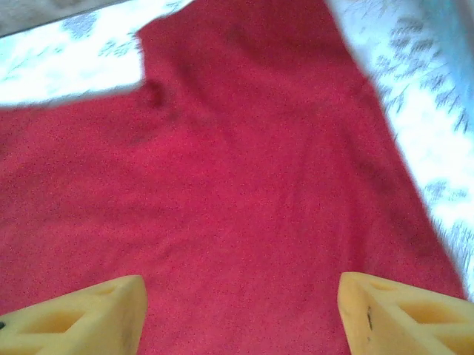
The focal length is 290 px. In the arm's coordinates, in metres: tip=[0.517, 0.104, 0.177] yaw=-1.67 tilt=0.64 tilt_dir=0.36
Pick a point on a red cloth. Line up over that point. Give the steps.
Red cloth: at (239, 181)
Spot straight below the gripper: (300, 241)
Offset right in the picture: about -0.052 m
Offset up in the picture: about 0.053 m
Picture right, in the arm's axes = (cos(yaw), sin(yaw)) = (cos(-1.67), sin(-1.67)) = (-0.099, -0.995)
Picture up, in the arm's axes = (-sin(yaw), cos(yaw)) = (0.995, -0.099)
Move = offset right * picture right + offset up * picture up = -0.052 * (-0.099, -0.995) + 0.053 * (0.995, -0.099) = (0.058, 0.046) m
New position = tip + move = (0.517, 0.104) + (0.058, 0.046) = (0.575, 0.150) m
Length of the move = sqrt(0.058^2 + 0.046^2) = 0.074 m
Lined up before moving (within 0.02 m)? 0.074 >= 0.02, so no
